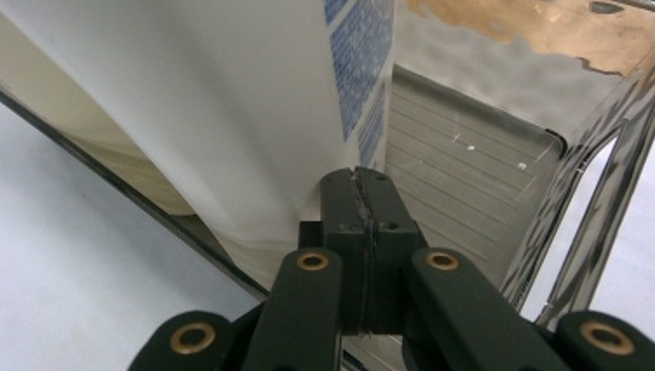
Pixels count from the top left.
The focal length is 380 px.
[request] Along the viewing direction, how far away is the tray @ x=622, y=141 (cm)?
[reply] about 11.8 cm
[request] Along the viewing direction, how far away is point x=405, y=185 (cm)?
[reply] about 18.8 cm
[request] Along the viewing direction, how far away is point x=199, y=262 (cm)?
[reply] about 17.9 cm
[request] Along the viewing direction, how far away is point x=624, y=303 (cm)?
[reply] about 15.8 cm
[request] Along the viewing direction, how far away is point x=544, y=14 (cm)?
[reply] about 15.5 cm
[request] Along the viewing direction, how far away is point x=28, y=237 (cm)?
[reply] about 19.2 cm
